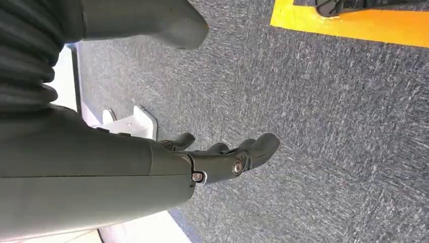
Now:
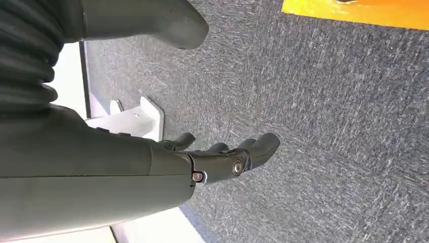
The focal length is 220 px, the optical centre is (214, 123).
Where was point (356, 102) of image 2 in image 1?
[342, 111]
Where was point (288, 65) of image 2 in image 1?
[277, 75]
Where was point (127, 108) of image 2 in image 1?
[120, 117]
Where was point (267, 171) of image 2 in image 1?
[259, 179]
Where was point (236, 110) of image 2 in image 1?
[228, 119]
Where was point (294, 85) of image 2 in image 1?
[283, 95]
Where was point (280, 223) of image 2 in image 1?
[273, 230]
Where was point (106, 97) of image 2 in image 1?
[98, 107]
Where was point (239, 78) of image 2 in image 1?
[231, 88]
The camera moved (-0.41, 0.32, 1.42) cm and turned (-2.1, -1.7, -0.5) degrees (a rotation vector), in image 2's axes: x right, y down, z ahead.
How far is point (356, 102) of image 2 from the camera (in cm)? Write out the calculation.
In image 1: (342, 111)
Lens distortion: small
Without the rotation = (342, 111) rotated by (2.1, 1.7, 0.5) degrees = (351, 104)
Shift in x = 351 - 356 = -5 px, too small to triangulate
Depth by eye ≈ 53.1 cm
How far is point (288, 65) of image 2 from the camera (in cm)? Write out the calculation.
In image 1: (277, 75)
Lens distortion: small
Without the rotation = (277, 75) rotated by (2.1, 1.7, 0.5) degrees = (285, 67)
Shift in x = 285 - 288 = -3 px, too small to triangulate
Depth by eye ≈ 65.2 cm
